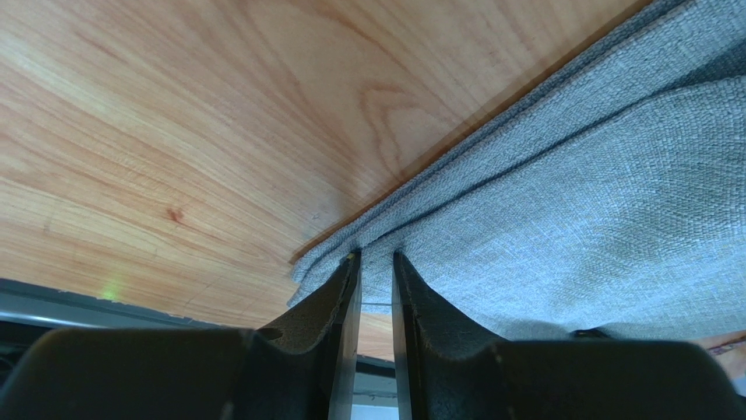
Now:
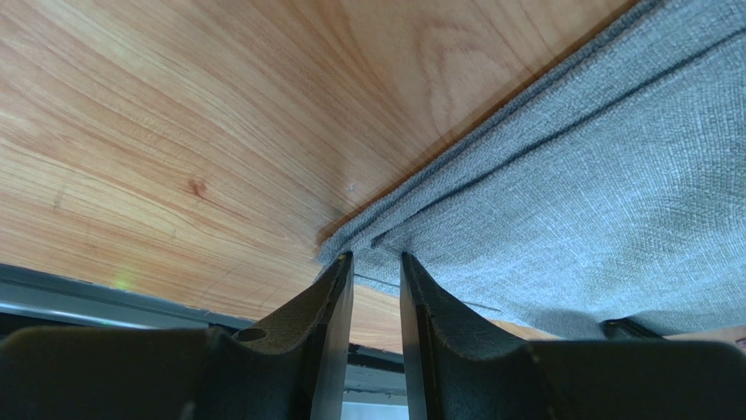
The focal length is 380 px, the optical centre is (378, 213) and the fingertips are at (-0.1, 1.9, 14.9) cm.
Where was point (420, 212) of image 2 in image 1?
[382, 237]
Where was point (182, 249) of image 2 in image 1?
[164, 266]
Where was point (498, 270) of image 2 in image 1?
[463, 287]
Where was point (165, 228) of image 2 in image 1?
[147, 248]
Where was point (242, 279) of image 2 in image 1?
[221, 292]
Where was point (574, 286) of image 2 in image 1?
[539, 300]
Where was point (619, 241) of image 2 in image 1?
[574, 262]
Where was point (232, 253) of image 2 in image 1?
[211, 269]
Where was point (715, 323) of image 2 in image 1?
[674, 336]
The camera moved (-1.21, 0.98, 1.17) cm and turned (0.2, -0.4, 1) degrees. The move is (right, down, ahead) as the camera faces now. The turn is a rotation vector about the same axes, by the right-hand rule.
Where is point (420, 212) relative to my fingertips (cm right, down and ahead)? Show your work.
Same point in image 1: (382, 237)
Lens distortion: small
With the camera's turn undone = (382, 237) rotated by (-0.2, 0.4, -1) degrees = (385, 238)
Shift in x = 385 - 420 = -35 px
Pixels from centre = 385 - 378 = 7 px
Depth = (focal length * move right - pixels from centre * move ahead) / shift = (380 * (-1.21) - 7 * 1.17) / (-35) = (-459.8 - 8.19) / (-35) = -467.99 / (-35) = 13.4 cm
Right of the camera = (x - centre x) * depth / focal length = (420 - 378) * 13.4 / 380 = 1.5 cm
Down from the camera = (y - centre y) * depth / focal length = (212 - 213) * 13.4 / 380 = 0.0 cm
From the fingertips = (right, down, depth) - fingertips = (1.5, 0.0, 13.4) - (-0.1, 1.9, 14.9) = (1.6, -1.9, -1.5) cm
Between the fingers? no
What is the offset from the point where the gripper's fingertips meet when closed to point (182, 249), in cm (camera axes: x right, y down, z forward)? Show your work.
Same point in image 1: (164, 266)
Lens distortion: small
With the camera's turn undone = (164, 266) rotated by (-0.2, 0.4, -1) degrees = (168, 271)
Shift in y = 271 - 249 = 22 px
Pixels from centre = 271 - 213 = 58 px
Depth = (focal length * move down - pixels from centre * move ahead) / shift = (380 * 0.98 - 58 * 1.17) / 22 = (372.4 - 67.86) / 22 = 304.54 / 22 = 13.8 cm
Right of the camera = (x - centre x) * depth / focal length = (182 - 378) * 13.8 / 380 = -7.1 cm
Down from the camera = (y - centre y) * depth / focal length = (249 - 213) * 13.8 / 380 = 1.3 cm
From the fingertips = (right, down, depth) - fingertips = (-7.1, 1.3, 13.8) - (-0.1, 1.9, 14.9) = (-7.0, -0.6, -1.1) cm
Between the fingers? no
